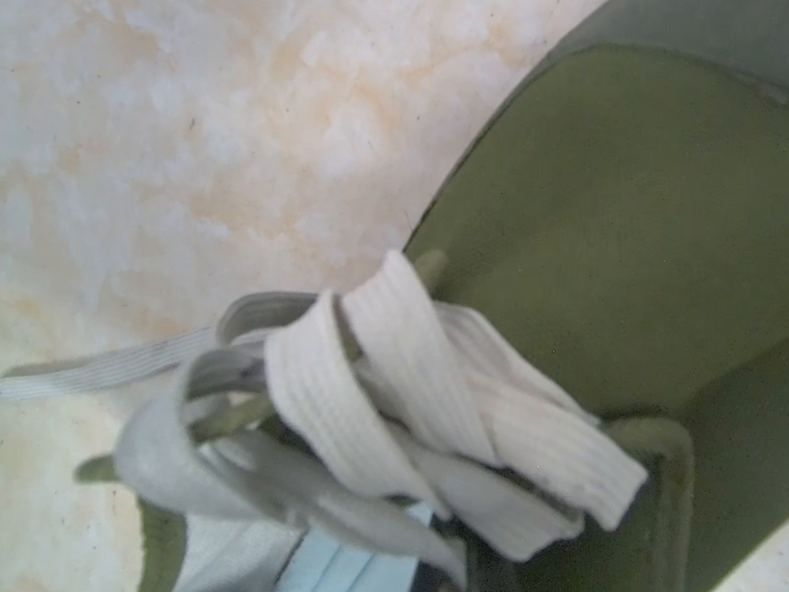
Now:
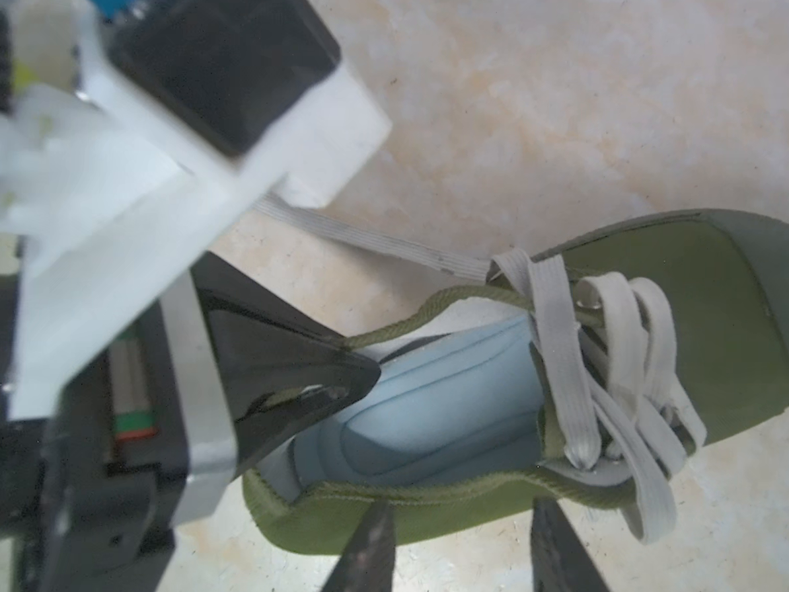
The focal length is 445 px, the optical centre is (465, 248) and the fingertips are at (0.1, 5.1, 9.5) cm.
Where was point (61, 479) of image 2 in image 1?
out of view
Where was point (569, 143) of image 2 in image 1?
[442, 68]
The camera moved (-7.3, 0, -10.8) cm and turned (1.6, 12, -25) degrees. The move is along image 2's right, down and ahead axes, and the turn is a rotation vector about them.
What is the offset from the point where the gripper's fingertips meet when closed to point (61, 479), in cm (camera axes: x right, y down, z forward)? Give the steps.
Match in image 1: out of view, so can't triangulate
Depth ≈ 8.4 cm
Right of the camera ≈ -7.7 cm
Down from the camera ≈ 4.1 cm
Offset = (right, down, depth) − fingertips = (-7.7, 4.1, 8.4) − (0.1, 5.1, 9.5) = (-7.8, -1.0, -1.1) cm
Between the fingers? no
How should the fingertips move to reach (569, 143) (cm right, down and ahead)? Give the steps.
Match in image 1: (442, 68)
Lens distortion: small
Without the rotation = (442, 68) rotated by (-1.6, -12, 25) degrees = (427, 67)
Shift in x = 427 − 569 = -142 px
Pixels from centre = 427 − 465 = -38 px
Depth = (focal length × move right − pixels from centre × move ahead) ÷ shift = (445 × (-7.3) − (-38) × (-10.8)) ÷ (-142) = (-3248.5 − 410.4) ÷ (-142) = -3658.9 ÷ (-142) = 25.8 cm
Right of the camera ≈ 6.1 cm
Down from the camera ≈ -5.7 cm
Offset = (right, down, depth) − fingertips = (6.1, -5.7, 25.8) − (0.1, 5.1, 9.5) = (6.0, -10.8, 16.3) cm
Between the fingers? no
